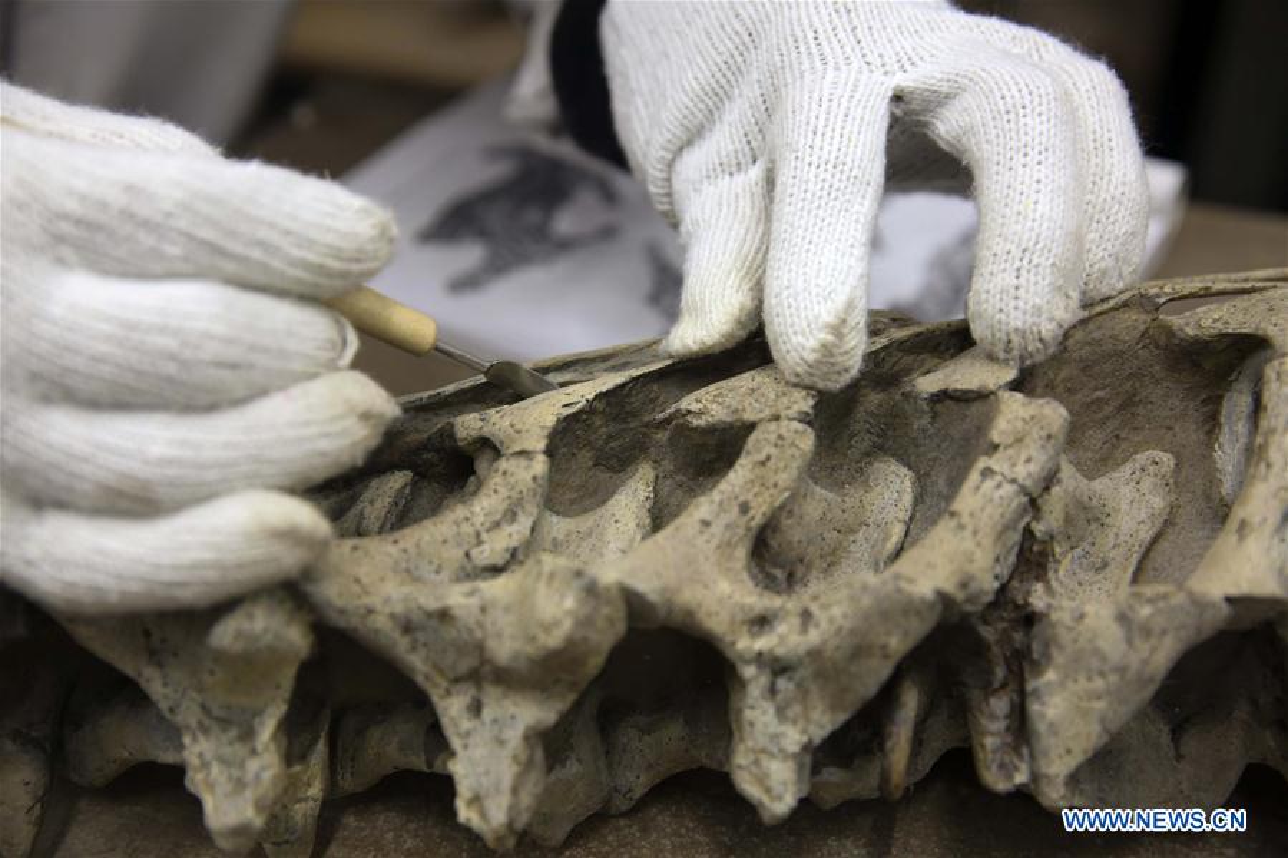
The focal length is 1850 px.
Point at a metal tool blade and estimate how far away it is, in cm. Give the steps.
Position in the image: (502, 373)
Endpoints: (434, 347), (558, 388)
Apparent size = √((558 - 434)² + (388 - 347)²) = 131 px
Real size ≈ 3.2 cm
Depth = focal length · real size / apparent size = 1850 · 3.2 / 131 = 45.2 cm
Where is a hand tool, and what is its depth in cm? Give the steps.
Position in the image: (424, 338)
Endpoints: (333, 298), (550, 390)
Apparent size = √((550 - 333)² + (390 - 298)²) = 236 px
Real size ≈ 5.5 cm
Depth = focal length · real size / apparent size = 1850 · 5.5 / 236 = 43.1 cm
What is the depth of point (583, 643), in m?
0.38
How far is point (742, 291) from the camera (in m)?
0.46
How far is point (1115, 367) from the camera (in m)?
0.45
